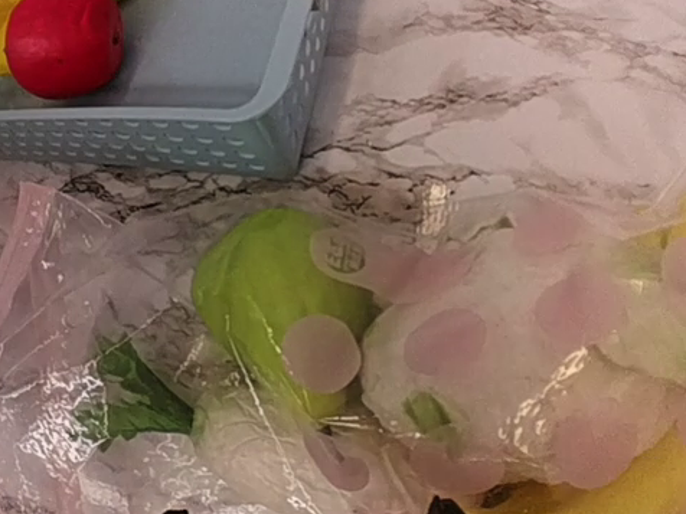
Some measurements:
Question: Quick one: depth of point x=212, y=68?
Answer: Approximately 278 mm.

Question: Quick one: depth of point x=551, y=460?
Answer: Approximately 123 mm.

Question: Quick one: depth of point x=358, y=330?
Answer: Approximately 167 mm.

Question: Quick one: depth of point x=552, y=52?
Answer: Approximately 256 mm.

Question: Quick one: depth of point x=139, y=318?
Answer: Approximately 247 mm.

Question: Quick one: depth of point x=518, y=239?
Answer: Approximately 172 mm.

